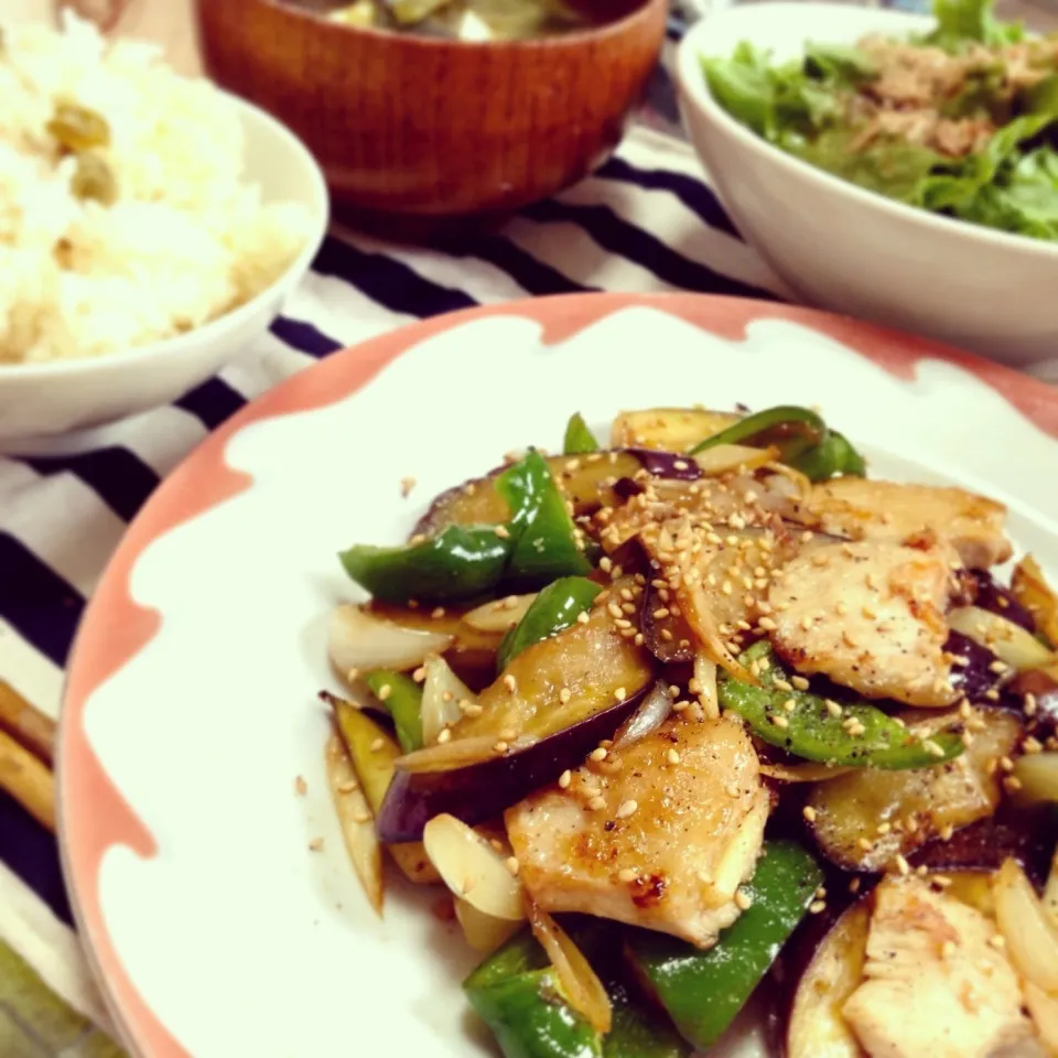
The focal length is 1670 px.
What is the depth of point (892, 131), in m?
0.48
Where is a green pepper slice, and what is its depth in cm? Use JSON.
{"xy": [826, 726], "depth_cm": 32.9}
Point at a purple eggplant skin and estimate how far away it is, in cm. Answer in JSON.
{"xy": [493, 778], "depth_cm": 31.7}
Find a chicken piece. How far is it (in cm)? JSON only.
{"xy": [650, 832], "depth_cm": 31.3}
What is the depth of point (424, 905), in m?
0.33
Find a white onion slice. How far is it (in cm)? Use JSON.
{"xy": [355, 820], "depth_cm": 32.9}
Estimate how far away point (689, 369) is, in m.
0.43
